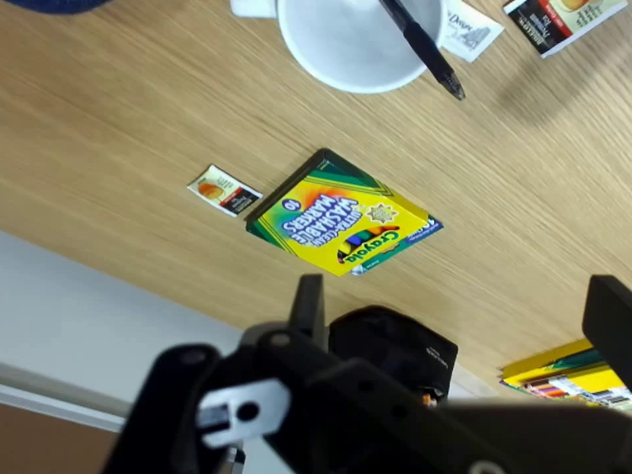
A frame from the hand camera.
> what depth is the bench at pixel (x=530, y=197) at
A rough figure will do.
0.49 m.
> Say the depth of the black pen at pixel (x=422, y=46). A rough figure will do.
0.28 m.
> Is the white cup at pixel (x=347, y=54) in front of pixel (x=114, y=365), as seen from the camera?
Yes.
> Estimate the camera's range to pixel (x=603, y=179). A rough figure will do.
0.45 m.
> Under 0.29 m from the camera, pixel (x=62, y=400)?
No.
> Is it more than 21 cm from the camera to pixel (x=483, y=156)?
Yes.
